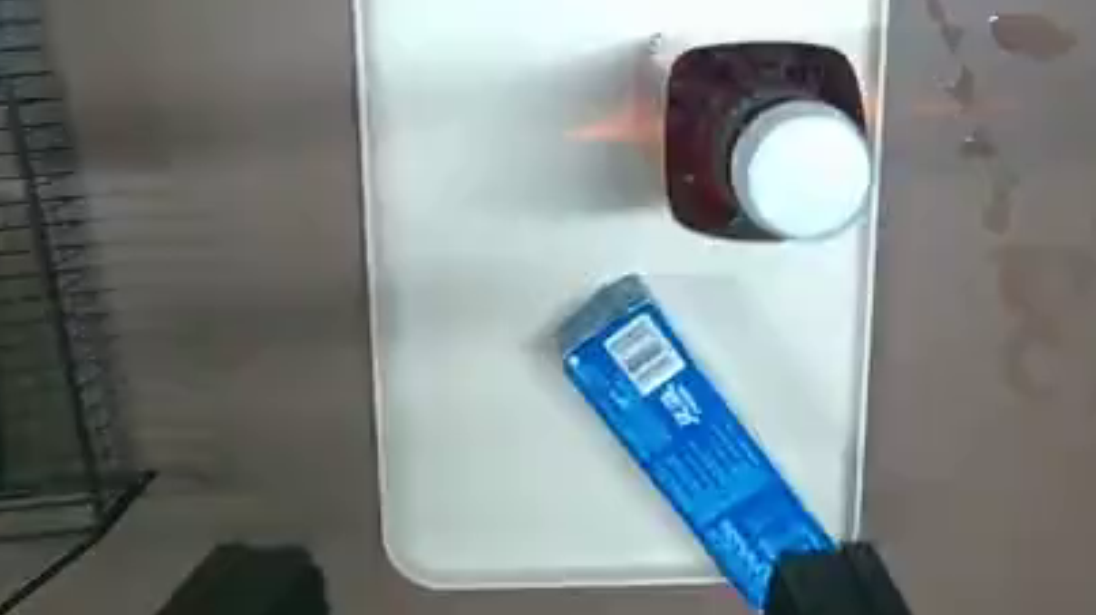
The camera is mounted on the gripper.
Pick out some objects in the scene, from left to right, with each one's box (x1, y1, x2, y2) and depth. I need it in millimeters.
blue box: [560, 275, 835, 610], 505 mm
dark bottle with white cap: [664, 41, 873, 242], 302 mm

